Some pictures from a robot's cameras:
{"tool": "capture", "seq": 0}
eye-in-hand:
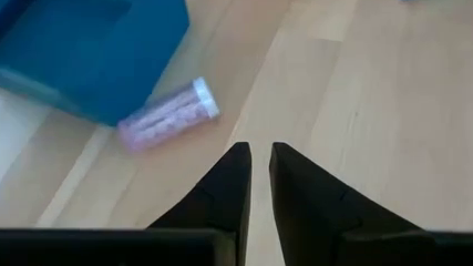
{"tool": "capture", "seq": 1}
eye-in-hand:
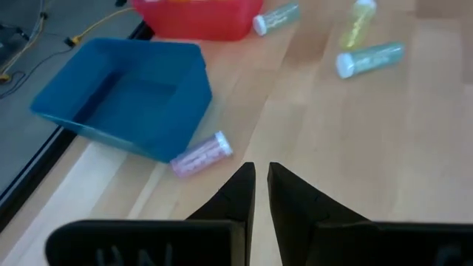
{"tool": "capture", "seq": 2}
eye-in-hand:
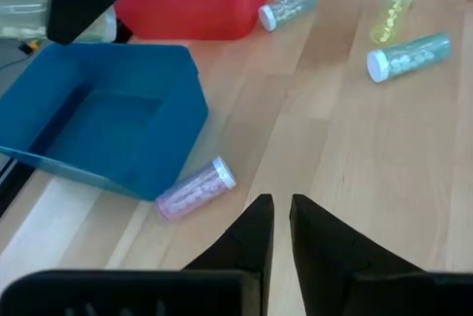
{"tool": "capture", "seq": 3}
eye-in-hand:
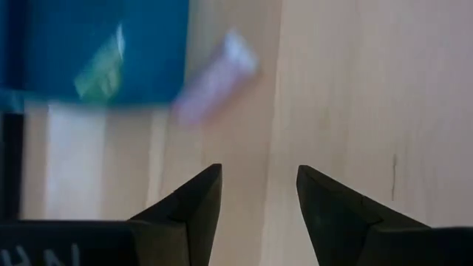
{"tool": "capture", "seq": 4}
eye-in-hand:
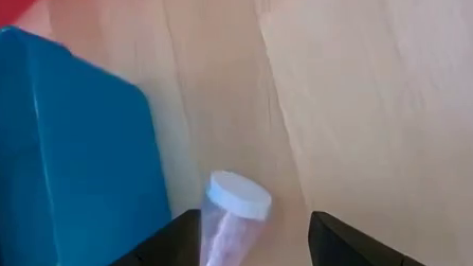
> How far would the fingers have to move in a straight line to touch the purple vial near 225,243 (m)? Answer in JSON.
{"estimate_m": 0.026}
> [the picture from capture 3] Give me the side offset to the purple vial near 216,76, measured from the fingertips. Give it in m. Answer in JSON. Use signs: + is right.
{"right_m": -0.024}
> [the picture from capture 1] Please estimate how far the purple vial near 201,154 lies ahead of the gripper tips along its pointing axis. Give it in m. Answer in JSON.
{"estimate_m": 0.123}
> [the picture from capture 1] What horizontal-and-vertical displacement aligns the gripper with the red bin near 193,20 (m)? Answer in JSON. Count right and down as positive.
{"right_m": -0.075, "down_m": -0.095}
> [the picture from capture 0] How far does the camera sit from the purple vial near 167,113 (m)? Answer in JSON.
{"estimate_m": 0.221}
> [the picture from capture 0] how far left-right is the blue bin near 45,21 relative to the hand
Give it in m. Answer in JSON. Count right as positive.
{"right_m": -0.173}
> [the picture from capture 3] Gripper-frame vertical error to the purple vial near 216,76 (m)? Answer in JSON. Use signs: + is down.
{"down_m": -0.039}
